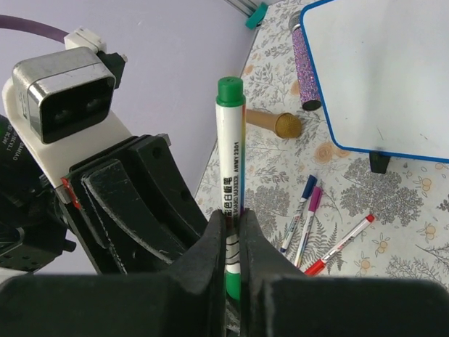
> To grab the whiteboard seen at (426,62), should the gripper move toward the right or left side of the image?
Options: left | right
right
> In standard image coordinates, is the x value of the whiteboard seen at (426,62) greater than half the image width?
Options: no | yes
yes
